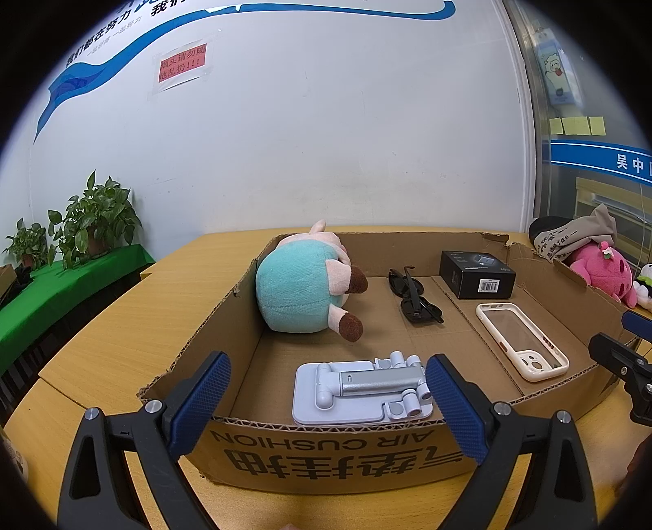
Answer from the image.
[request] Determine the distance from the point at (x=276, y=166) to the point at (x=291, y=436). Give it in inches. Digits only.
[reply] 32.9
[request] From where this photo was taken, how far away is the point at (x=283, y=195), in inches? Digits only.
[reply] 32.0
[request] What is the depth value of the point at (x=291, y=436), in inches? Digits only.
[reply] 3.4
